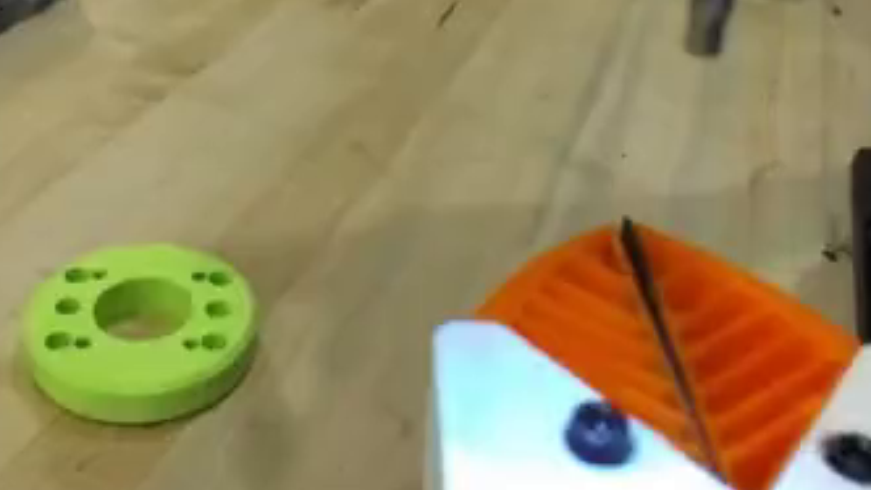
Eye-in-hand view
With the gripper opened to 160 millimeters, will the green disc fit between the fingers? yep
